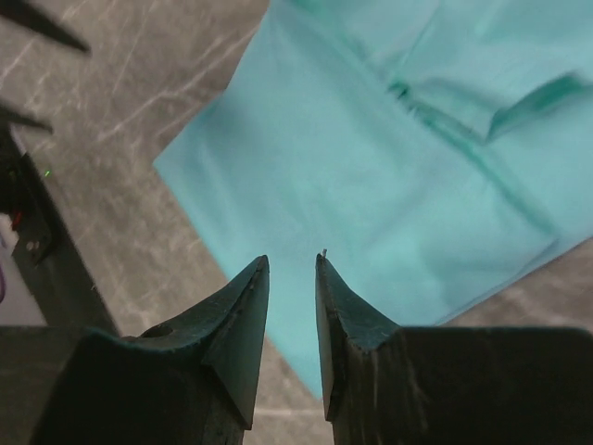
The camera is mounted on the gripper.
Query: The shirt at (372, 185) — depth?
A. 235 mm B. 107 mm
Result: A. 235 mm
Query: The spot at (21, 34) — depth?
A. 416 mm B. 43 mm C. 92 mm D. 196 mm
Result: A. 416 mm
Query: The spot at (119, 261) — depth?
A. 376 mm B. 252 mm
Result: A. 376 mm
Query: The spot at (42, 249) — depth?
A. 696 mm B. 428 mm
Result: B. 428 mm
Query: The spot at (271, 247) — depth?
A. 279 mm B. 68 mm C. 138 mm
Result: A. 279 mm
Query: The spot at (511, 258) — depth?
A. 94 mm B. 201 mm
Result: B. 201 mm
